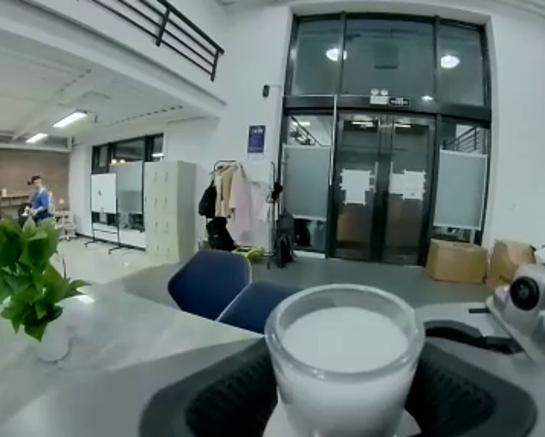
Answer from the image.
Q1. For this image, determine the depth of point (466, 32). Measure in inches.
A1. It's roughly 99.0 inches from the lens.

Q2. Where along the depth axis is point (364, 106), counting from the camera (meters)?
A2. Depth: 3.317 meters.

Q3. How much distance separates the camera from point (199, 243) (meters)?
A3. About 4.259 meters.

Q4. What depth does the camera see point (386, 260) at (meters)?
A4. That's 3.440 meters.

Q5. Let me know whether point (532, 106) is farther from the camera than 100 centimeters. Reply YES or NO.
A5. YES.

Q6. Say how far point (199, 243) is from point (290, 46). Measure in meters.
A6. Somewhere around 3.925 meters.

